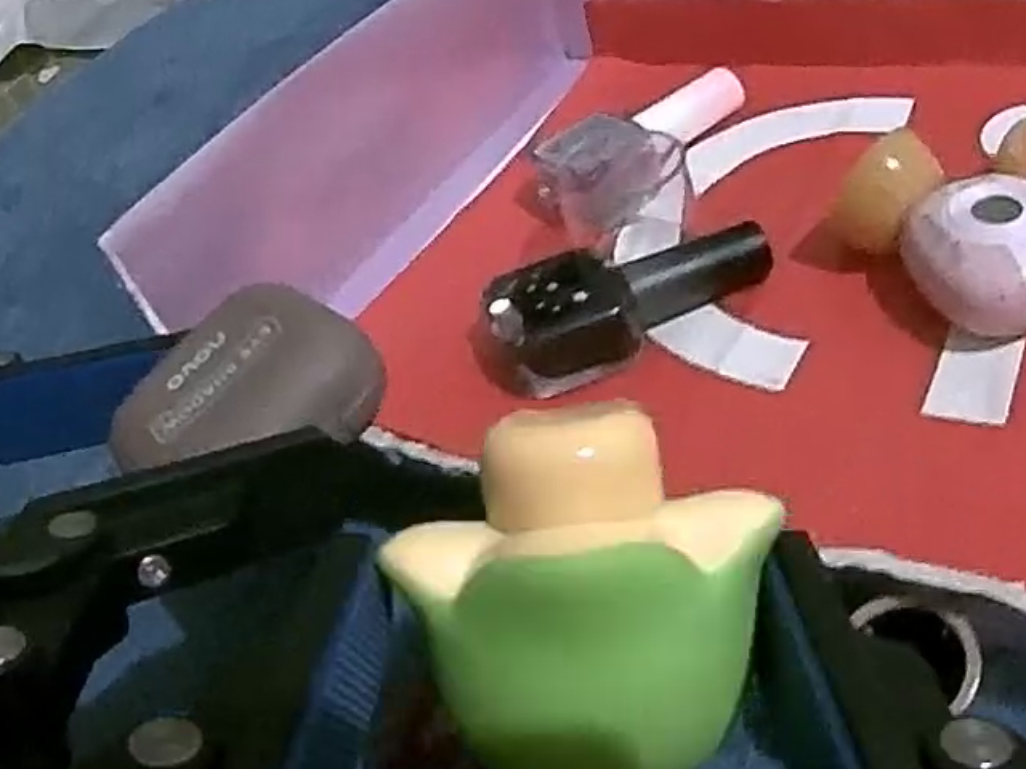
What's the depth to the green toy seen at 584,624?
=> 10.0 cm.
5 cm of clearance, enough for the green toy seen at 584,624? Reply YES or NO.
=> YES.
